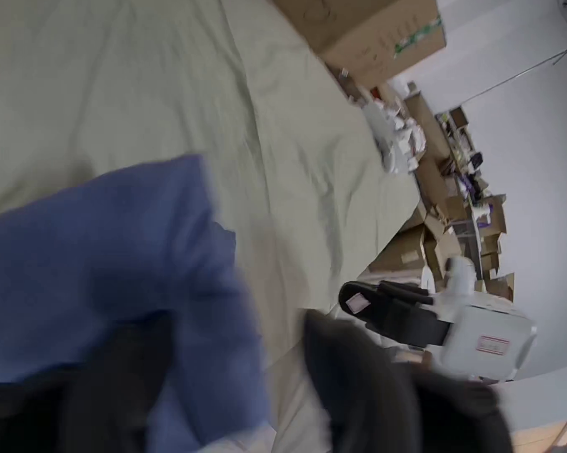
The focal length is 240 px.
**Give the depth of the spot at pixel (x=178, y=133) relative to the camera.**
The depth is 22.1 centimeters.

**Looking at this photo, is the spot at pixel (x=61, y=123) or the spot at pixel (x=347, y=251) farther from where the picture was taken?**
The spot at pixel (x=347, y=251).

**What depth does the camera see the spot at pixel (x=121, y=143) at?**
17.3 centimeters.

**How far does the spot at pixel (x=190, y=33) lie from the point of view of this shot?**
About 27.4 centimeters from the camera.

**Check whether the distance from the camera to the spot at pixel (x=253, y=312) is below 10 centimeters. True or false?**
false

